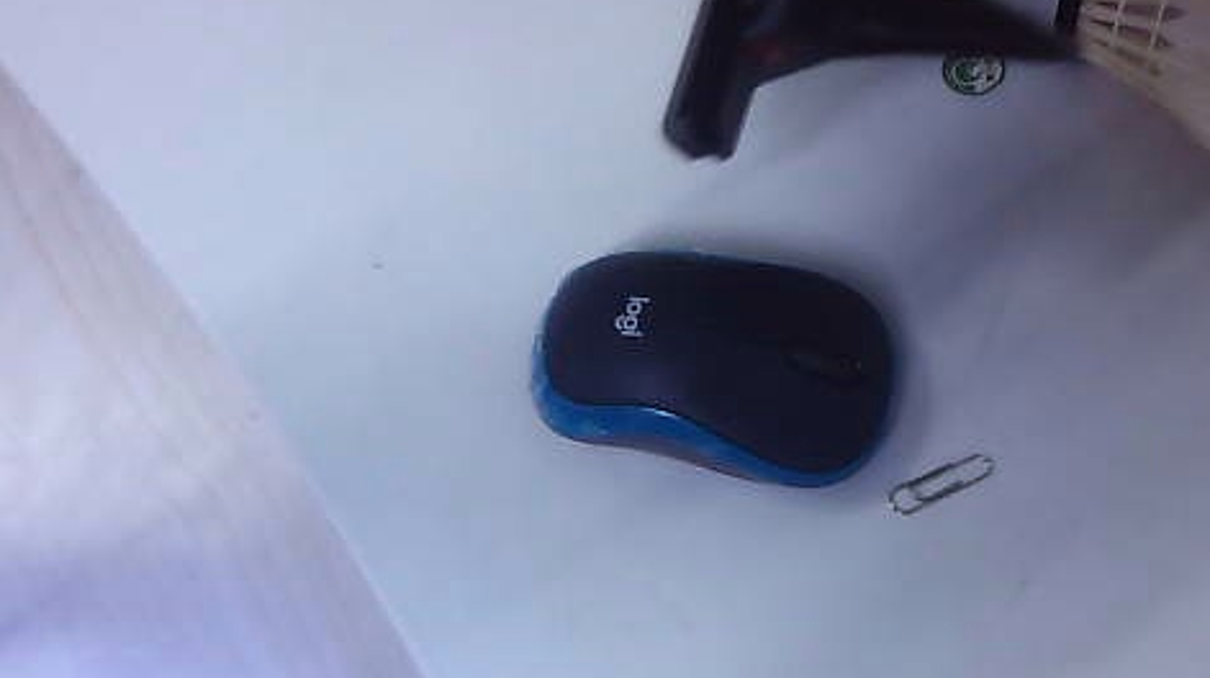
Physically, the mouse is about 9.3 centimetres in length.
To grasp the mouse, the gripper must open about 5.4 centimetres.
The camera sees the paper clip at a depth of 30.8 centimetres.
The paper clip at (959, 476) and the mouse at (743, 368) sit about 6.6 centimetres from each other.
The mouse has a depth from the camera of 29.2 centimetres.
